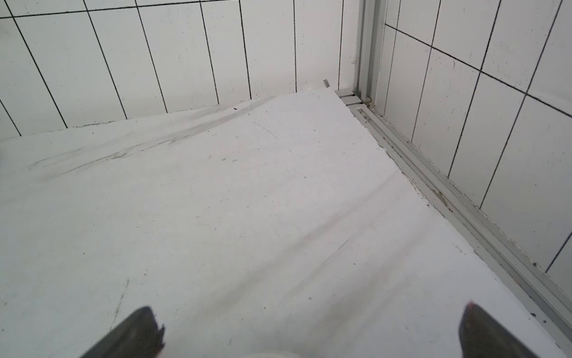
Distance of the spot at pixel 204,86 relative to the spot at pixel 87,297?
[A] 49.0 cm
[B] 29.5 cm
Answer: B
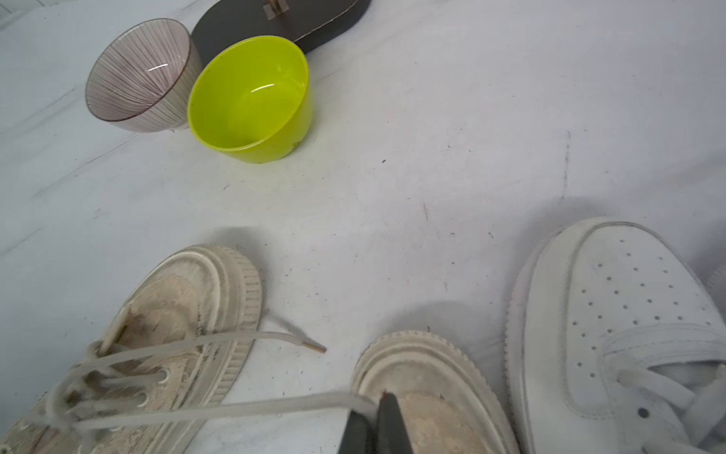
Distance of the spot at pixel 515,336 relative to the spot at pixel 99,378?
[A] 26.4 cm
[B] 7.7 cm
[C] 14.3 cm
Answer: A
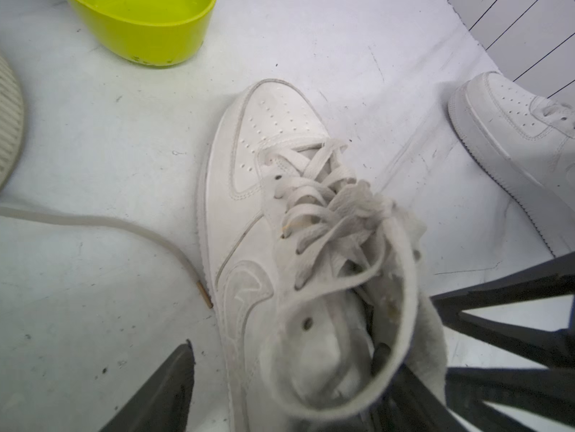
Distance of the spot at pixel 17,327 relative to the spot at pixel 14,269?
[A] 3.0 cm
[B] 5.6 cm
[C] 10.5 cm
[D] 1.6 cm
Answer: A
